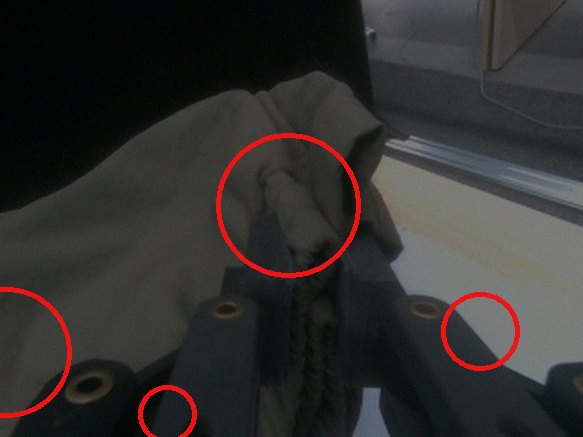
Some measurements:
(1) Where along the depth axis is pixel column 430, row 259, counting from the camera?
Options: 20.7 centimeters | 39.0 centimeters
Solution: 39.0 centimeters
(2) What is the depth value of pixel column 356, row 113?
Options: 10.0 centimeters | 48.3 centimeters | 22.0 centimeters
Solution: 10.0 centimeters
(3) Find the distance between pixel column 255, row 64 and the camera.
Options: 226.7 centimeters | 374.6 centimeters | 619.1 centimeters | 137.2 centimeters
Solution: 137.2 centimeters
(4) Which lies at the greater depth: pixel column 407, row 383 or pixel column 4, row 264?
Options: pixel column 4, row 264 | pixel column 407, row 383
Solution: pixel column 4, row 264
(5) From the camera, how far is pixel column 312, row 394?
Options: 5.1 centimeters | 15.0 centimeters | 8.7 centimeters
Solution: 8.7 centimeters
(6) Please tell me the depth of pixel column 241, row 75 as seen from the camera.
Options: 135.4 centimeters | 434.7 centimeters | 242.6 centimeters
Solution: 135.4 centimeters
